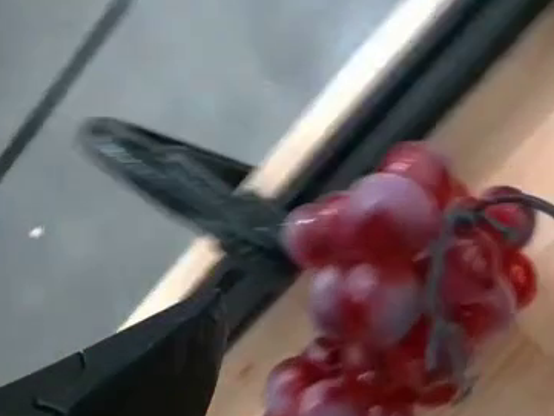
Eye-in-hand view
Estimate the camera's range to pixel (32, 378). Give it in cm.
roughly 7.2 cm

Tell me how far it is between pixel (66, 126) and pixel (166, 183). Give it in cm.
roughly 163.7 cm

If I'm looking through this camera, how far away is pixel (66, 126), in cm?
roughly 166.7 cm

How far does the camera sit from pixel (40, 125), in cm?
roughly 171.3 cm

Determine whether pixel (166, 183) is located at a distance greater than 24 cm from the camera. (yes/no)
no

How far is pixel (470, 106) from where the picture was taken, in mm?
roughly 166 mm

